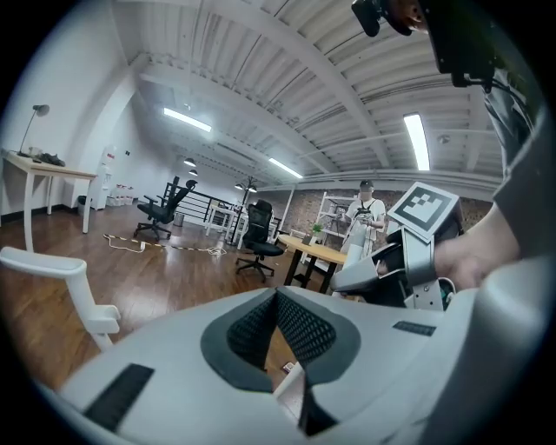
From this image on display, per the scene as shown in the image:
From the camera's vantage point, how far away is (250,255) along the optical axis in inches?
155.63

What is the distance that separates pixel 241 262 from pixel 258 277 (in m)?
0.718

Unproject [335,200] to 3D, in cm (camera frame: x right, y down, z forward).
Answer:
(216.1, -78.9, 481.9)

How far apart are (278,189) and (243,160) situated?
316.3 cm

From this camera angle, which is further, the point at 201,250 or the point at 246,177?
the point at 246,177

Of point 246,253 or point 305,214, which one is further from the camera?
point 305,214

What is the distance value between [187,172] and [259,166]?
15.218 ft

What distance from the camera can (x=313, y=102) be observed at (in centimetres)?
253.5

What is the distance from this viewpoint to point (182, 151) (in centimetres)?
652.7

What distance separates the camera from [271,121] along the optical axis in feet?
11.104

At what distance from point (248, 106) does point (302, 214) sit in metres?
5.344

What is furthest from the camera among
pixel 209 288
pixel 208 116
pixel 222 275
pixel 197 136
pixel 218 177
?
pixel 218 177

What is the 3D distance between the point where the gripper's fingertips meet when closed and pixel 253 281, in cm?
268.3

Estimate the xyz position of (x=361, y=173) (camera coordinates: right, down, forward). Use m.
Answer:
(2.861, -1.655, 4.008)

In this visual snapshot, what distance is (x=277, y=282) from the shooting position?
2.744m

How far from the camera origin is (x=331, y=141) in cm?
382.7

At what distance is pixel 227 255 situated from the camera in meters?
3.257

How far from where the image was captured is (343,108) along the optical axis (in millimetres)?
2404

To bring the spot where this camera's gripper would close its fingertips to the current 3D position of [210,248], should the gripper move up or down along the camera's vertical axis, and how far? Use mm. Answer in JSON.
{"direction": "down", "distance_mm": 715}

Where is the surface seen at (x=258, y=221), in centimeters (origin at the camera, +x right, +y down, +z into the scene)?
(-50.1, 1.2, 303.3)

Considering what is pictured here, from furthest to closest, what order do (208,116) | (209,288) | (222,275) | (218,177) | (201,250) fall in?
(218,177), (208,116), (201,250), (222,275), (209,288)

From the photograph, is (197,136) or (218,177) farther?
(218,177)

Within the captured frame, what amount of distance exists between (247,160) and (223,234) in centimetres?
402.6

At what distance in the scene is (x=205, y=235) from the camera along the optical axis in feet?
14.101

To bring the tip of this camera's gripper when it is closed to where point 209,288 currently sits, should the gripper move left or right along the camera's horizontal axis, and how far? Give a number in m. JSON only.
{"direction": "left", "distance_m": 1.086}

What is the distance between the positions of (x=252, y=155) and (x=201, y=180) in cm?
394.7

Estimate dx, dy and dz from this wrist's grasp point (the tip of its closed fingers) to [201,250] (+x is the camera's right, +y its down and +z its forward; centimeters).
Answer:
(-199.9, 70.9, 287.6)
